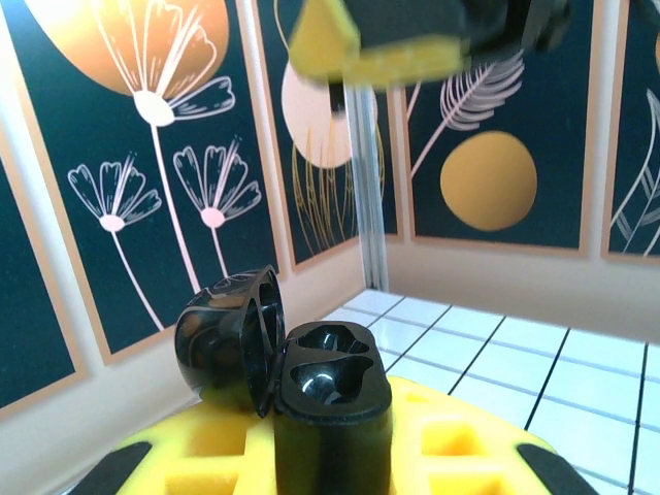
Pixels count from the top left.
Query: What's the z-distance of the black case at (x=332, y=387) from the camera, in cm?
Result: I'd estimate 7.5 centimeters.
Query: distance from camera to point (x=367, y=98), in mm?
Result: Somewhere near 839 millimeters.
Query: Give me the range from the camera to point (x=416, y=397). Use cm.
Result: 7.7 centimeters or so.
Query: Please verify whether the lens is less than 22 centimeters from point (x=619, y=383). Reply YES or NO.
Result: NO.
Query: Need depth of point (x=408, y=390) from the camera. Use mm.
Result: 78 millimeters or so.
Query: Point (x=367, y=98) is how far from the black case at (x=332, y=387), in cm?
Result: 83.9 centimeters or so.
